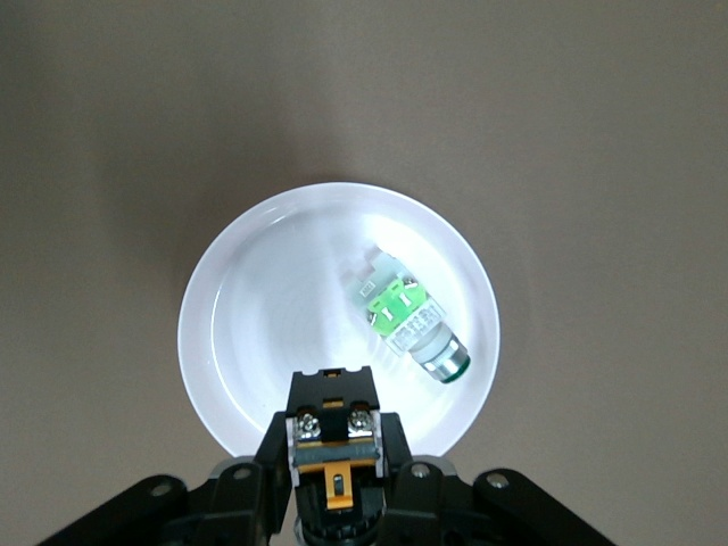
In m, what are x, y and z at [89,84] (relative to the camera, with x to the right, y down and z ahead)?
(-0.150, -0.103, 0.235)

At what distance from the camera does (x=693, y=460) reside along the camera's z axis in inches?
11.83

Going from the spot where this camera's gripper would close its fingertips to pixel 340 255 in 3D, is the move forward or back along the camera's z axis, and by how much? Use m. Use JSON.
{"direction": "forward", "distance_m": 0.093}

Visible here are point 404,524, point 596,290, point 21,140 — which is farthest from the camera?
point 596,290

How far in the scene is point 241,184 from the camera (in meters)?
0.250

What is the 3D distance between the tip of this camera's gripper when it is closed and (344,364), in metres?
0.105

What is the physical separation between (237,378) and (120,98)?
0.170 meters

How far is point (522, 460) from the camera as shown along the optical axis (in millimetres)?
291

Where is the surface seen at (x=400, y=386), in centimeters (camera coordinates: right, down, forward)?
(2.1, 6.8, 27.1)

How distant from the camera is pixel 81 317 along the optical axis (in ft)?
0.834

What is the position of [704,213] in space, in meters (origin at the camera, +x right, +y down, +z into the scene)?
(0.212, -0.039, 0.273)

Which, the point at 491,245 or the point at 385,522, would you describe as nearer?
the point at 385,522

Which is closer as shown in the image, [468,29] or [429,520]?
[429,520]

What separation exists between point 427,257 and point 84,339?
0.206m

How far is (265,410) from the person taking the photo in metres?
0.268

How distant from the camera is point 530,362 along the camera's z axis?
280 millimetres

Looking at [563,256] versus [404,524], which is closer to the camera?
[404,524]

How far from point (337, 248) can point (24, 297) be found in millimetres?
181

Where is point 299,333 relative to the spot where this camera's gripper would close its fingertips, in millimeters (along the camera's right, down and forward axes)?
(-29, -24, 100)

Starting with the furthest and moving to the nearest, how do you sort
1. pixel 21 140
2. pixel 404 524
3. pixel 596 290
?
pixel 596 290 → pixel 21 140 → pixel 404 524

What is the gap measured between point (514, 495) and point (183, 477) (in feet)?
0.786

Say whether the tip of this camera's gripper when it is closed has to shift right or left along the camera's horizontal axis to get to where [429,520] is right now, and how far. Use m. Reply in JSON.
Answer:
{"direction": "right", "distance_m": 0.024}

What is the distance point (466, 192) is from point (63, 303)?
0.244 meters

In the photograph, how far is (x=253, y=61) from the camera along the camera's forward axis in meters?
0.240

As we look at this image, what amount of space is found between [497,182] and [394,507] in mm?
210

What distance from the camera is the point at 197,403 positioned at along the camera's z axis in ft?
0.829

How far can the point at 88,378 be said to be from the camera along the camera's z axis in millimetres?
260
